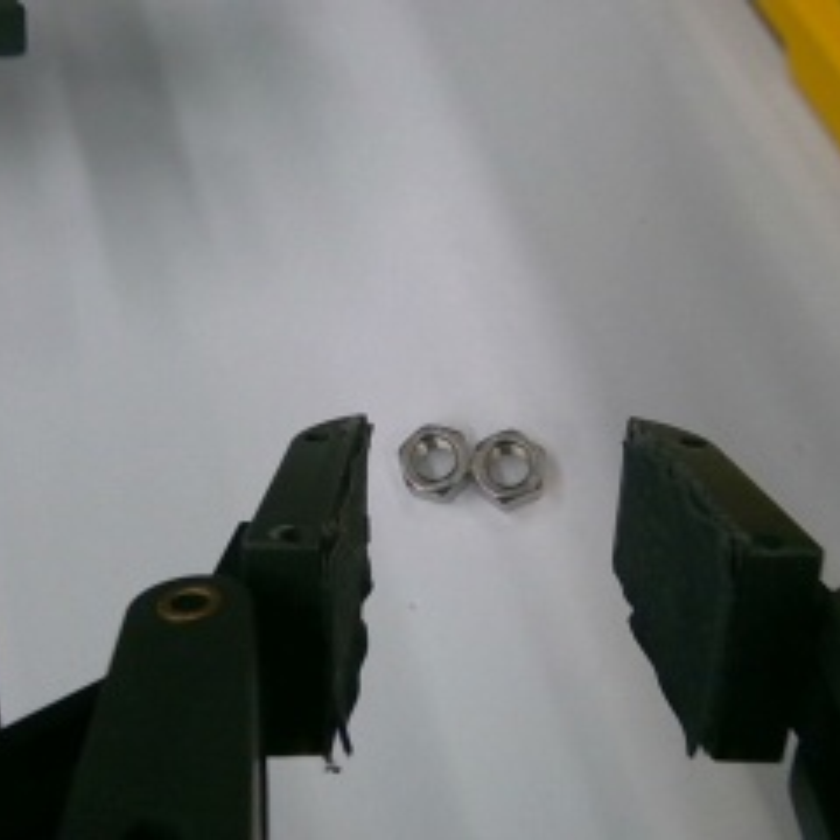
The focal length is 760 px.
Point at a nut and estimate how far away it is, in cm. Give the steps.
Location: (509, 488)
Edges: (509, 432), (509, 509)
Apparent span = 509 - 432 = 77 px
Actual span ~ 2.4 cm
Depth = focal length * actual span / apparent span = 760 * 2.4 / 77 = 23.7 cm
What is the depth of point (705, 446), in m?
0.092
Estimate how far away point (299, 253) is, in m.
0.279
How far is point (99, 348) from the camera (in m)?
0.277
